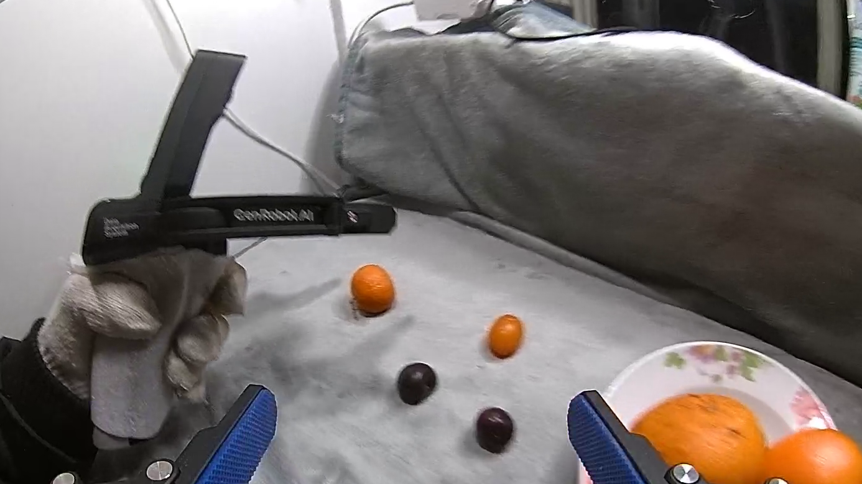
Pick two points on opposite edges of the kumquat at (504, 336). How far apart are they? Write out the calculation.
Actual size ≈ 3.1 cm
Edges: (499, 358), (510, 314)
Size in the image = sqrt((510 - 499)^2 + (358 - 314)^2) = 45 px
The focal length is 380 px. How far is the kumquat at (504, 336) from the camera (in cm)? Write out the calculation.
Depth = focal length * actual size / size in the image = 380 * 3.1 / 45 = 26.2 cm
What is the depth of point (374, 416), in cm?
22.2
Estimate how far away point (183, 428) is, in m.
0.216
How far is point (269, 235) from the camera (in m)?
0.162
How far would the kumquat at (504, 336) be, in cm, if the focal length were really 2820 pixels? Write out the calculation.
Depth = focal length * actual size / size in the image = 2820 * 3.1 / 45 = 194.3 cm
